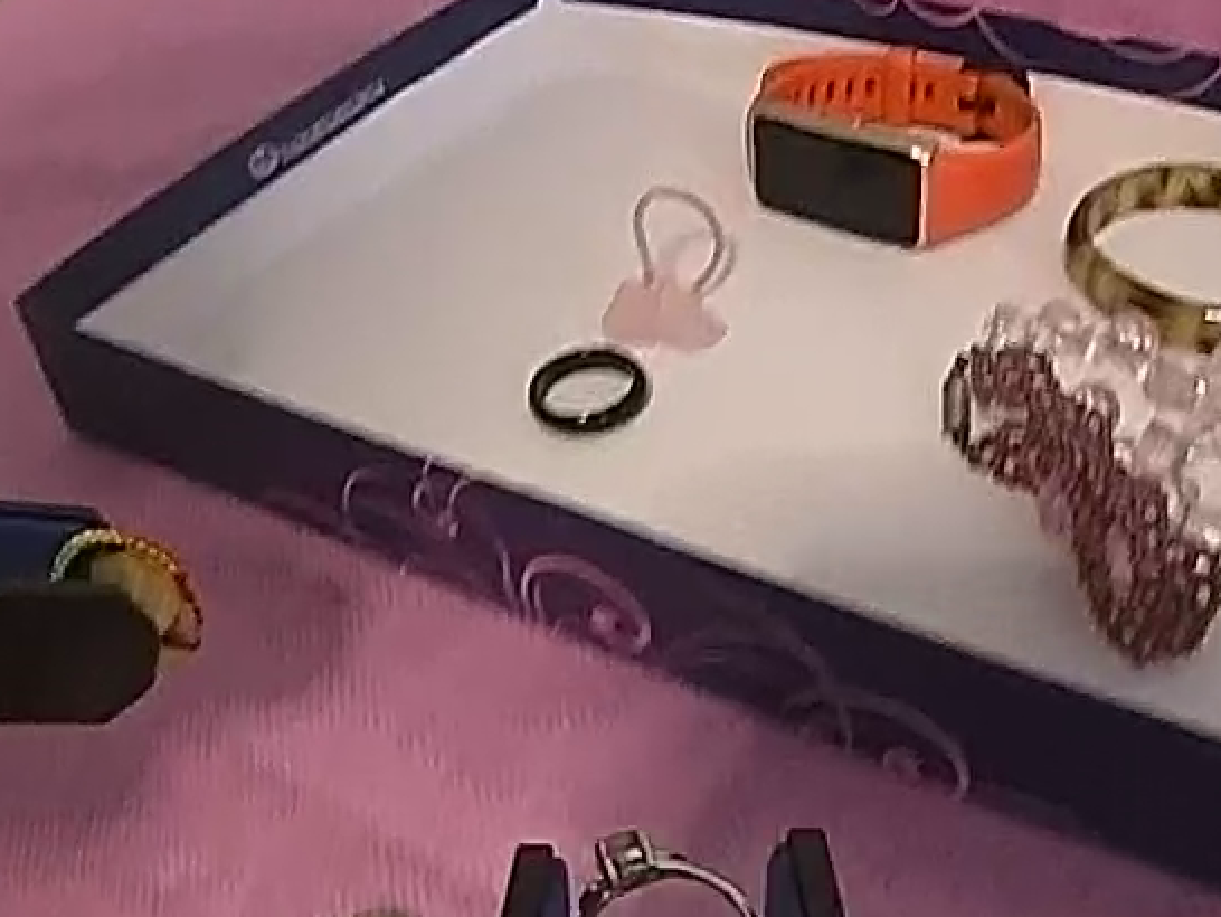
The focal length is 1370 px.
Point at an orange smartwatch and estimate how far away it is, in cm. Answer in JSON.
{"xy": [893, 146], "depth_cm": 26.6}
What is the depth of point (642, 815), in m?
0.190
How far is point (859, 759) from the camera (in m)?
0.192
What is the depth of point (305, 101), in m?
0.305
